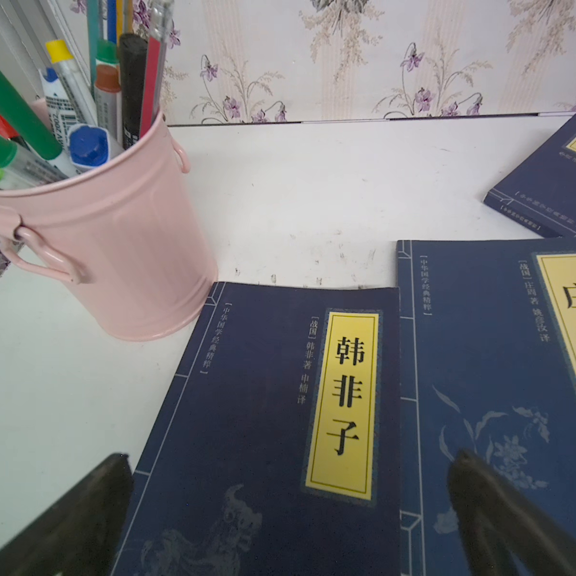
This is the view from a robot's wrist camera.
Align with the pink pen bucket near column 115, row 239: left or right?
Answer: Left
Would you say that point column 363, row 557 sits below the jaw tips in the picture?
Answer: Yes
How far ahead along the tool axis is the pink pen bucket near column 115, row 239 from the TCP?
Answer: 9.2 centimeters
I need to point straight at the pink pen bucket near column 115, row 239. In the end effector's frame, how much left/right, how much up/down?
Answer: Left: 8.9 centimeters, then up: 3.4 centimeters
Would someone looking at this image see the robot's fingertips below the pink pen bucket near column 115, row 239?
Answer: Yes
